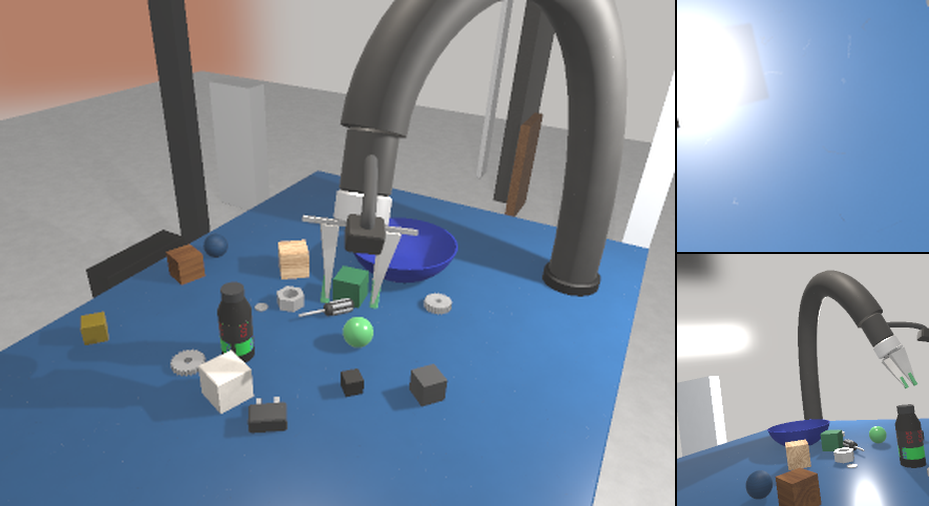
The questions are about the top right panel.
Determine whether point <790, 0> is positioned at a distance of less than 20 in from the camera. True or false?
True.
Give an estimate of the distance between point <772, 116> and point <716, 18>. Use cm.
Approximately 3.6 cm.
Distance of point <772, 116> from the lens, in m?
Approximately 0.253 m.
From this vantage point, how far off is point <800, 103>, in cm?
Approximately 25.4 cm.
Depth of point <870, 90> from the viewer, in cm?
Approximately 25.8 cm.
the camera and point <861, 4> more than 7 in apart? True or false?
True.
